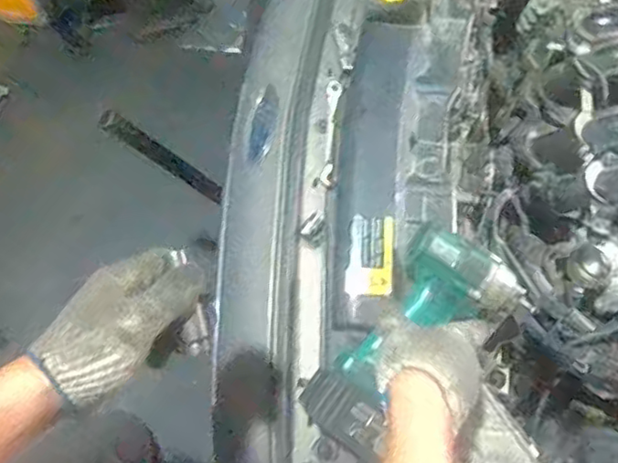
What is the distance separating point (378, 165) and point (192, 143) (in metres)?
1.306

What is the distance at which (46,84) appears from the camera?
1.906 m

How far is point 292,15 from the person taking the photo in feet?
2.785

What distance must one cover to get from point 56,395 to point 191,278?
0.395 ft

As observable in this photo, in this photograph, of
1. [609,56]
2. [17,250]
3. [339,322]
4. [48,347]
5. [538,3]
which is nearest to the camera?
[48,347]

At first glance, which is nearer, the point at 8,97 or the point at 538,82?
the point at 538,82

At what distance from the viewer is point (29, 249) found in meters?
1.727

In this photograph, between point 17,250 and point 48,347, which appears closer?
point 48,347

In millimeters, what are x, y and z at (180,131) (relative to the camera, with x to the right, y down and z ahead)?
(-401, -314, 1985)

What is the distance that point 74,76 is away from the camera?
1910 mm

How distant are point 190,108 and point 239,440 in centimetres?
142.4

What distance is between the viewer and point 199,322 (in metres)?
0.470

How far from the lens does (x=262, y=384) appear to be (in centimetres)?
71.1

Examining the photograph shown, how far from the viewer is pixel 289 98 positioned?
0.792 meters

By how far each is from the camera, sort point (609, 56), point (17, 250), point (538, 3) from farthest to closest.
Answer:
point (17, 250) > point (538, 3) > point (609, 56)

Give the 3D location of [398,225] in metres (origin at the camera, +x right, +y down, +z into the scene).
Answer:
(0.103, -0.007, 0.737)

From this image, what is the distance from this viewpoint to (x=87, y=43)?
1.882 metres

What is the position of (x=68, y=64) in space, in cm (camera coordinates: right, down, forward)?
(-71.8, -49.8, 188.9)

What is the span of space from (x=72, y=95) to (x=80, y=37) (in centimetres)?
17.2

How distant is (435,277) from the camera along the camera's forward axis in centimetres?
66.3

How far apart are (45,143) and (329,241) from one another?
1413mm

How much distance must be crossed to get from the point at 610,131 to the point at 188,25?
4.693ft

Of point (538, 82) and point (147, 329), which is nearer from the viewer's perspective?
point (147, 329)
